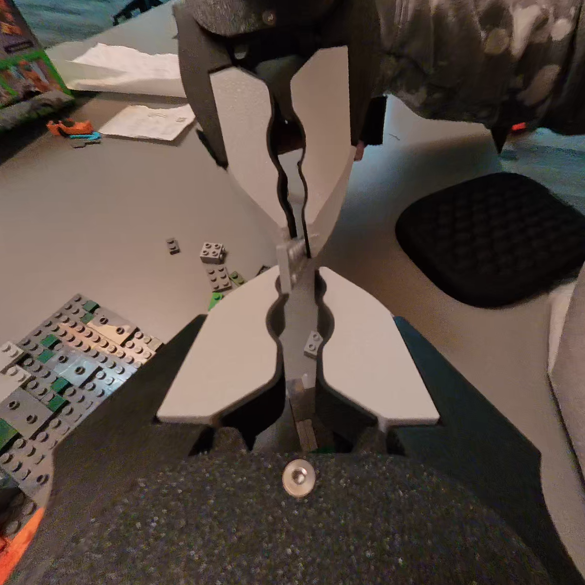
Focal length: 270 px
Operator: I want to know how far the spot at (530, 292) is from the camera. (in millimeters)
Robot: 214 mm
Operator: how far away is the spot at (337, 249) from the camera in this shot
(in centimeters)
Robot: 25.1 cm
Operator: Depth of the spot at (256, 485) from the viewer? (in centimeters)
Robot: 4.9 cm
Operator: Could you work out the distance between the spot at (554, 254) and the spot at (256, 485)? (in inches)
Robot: 11.6 in
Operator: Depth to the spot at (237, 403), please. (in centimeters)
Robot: 6.6 cm
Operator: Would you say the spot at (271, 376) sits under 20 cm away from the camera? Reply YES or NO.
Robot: YES
